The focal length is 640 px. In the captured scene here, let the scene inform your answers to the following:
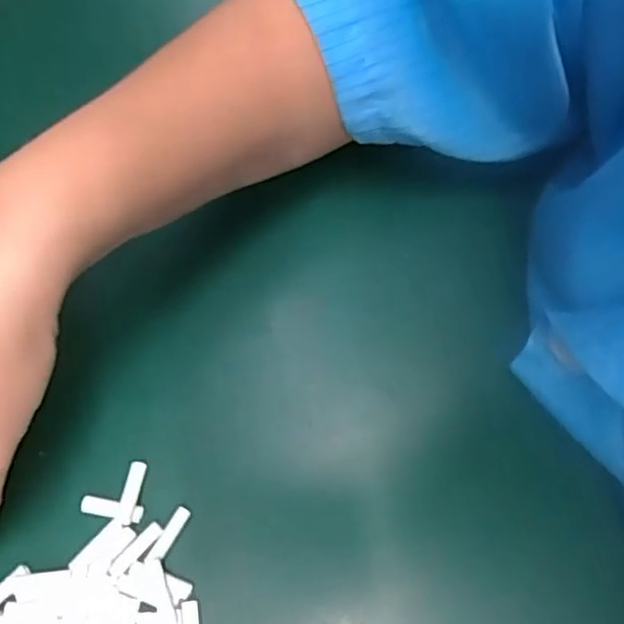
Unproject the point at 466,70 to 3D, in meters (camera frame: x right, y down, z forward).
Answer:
(0.056, -0.089, 0.238)

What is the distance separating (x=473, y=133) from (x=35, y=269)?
0.566 ft

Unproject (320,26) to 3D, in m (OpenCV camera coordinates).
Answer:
(0.003, -0.102, 0.229)

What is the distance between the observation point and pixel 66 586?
0.733ft

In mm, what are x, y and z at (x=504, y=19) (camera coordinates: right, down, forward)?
(66, -101, 223)

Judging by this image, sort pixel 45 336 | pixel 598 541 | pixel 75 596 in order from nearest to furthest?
1. pixel 45 336
2. pixel 75 596
3. pixel 598 541

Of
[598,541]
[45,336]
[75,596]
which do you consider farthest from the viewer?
[598,541]

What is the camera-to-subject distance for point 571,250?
22.3cm

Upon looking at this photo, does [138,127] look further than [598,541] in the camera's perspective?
No

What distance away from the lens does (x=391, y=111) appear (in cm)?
25.0

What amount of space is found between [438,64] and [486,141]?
0.041 metres

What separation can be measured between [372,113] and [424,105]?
20 mm

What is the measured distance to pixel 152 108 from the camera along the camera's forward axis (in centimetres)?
20.5

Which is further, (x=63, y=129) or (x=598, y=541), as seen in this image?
(x=598, y=541)

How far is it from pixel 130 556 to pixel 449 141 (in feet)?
0.654

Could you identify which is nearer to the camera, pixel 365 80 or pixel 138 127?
pixel 138 127

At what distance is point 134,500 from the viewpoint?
0.776ft

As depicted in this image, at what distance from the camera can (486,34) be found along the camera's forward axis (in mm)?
228

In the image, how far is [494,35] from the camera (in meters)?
0.228

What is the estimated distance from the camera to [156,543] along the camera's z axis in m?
0.230

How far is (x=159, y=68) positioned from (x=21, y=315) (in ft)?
0.327

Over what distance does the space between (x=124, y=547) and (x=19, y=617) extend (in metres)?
0.041

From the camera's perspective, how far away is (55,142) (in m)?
0.195
